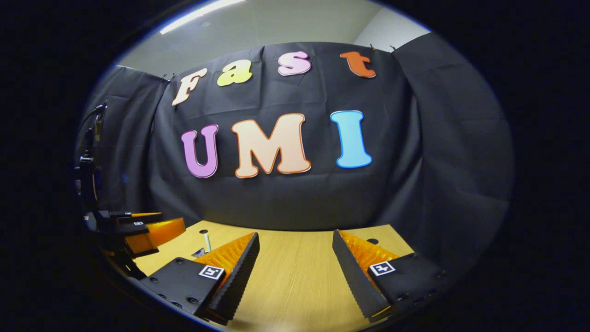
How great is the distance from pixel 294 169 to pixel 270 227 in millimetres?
386

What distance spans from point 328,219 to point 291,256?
30.4cm

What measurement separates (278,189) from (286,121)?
37.0cm

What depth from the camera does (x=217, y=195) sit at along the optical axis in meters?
0.764

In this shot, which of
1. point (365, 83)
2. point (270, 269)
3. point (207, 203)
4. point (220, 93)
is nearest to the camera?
point (270, 269)

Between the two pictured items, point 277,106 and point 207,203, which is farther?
point 207,203

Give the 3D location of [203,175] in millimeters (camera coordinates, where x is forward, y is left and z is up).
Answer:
(747, 541, -38)

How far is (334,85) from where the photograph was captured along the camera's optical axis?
0.611m

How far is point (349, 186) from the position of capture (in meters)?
0.658

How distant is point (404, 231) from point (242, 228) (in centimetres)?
94.4

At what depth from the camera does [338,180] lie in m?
0.661

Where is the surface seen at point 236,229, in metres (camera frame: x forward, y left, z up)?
(0.700, 0.321, -0.368)

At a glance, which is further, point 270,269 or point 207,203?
point 207,203

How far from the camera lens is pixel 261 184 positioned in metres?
0.717

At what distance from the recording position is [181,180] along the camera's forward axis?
0.732 metres

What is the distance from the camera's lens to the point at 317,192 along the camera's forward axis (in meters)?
0.682

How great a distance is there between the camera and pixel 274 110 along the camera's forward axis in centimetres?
66.2
